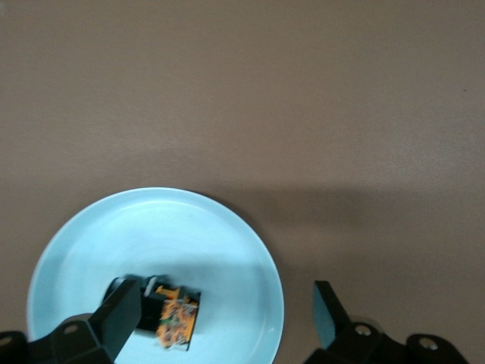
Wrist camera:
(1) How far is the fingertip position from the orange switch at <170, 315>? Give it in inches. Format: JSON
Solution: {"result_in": 2.6}
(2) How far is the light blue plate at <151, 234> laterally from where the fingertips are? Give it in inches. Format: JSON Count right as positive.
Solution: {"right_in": -2.5}
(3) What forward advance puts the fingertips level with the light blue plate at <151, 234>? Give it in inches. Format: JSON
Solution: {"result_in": 2.6}
